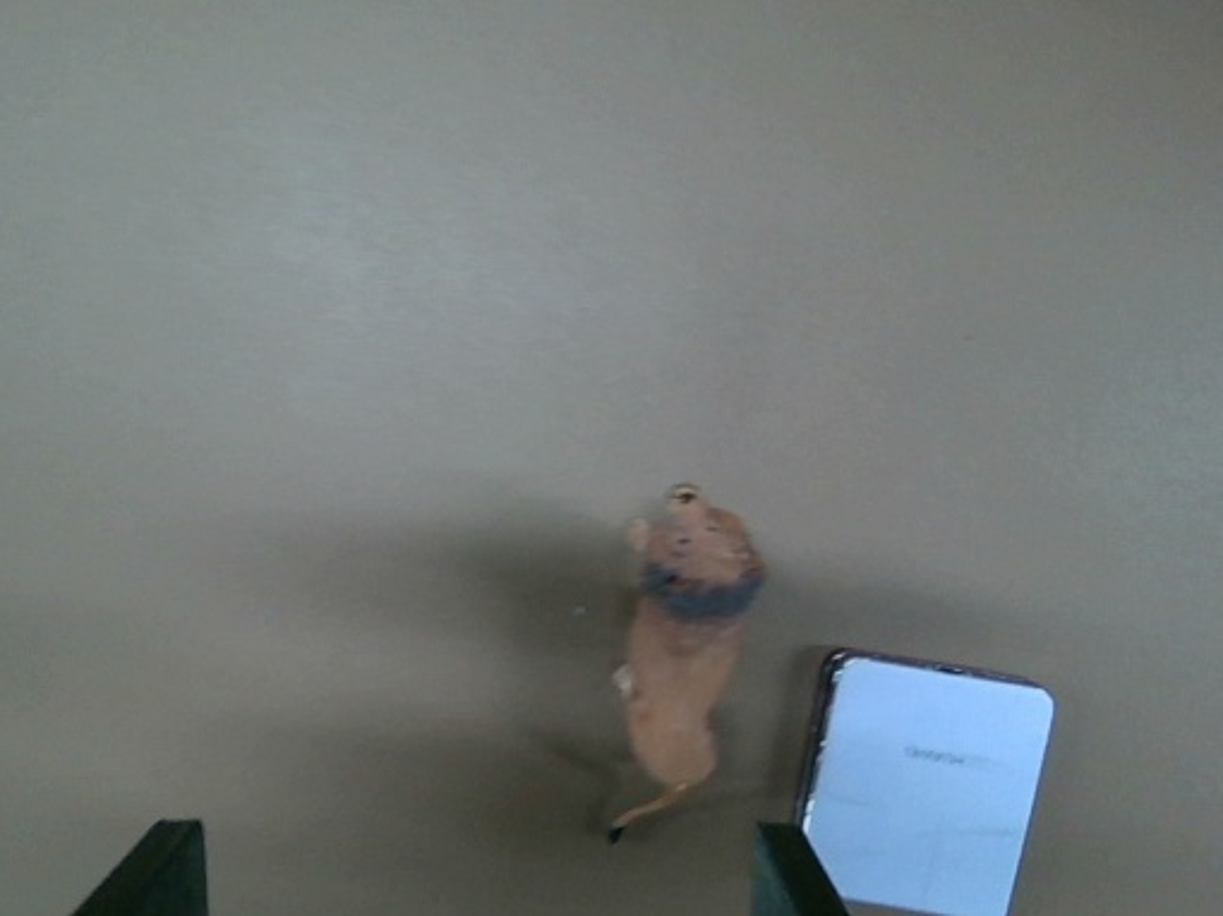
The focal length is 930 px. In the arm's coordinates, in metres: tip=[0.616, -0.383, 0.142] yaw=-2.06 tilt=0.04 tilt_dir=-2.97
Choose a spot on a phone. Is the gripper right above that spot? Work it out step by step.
Phone: pixel (924, 763)
Spot straight below the gripper: (498, 621)
Offset right in the picture ≈ 0.141 m
Offset up in the picture ≈ -0.047 m
Picture right, in the arm's axes = (cos(yaw), sin(yaw)) = (cos(-2.06), sin(-2.06)) = (-0.470, -0.883)
Picture up, in the arm's axes = (-sin(yaw), cos(yaw)) = (0.883, -0.470)
Move = offset right · picture right + offset up · picture up = 0.141 · (-0.470, -0.883) + (-0.047) · (0.883, -0.470) = (-0.108, -0.102) m
Goal = tip + move = (0.616, -0.383) + (-0.108, -0.102) = (0.508, -0.485) m
Length of the move = √((-0.108)² + (-0.102)²) = 0.149 m
Lined up (within 0.02 m)? 0.149 ≥ 0.02, so no
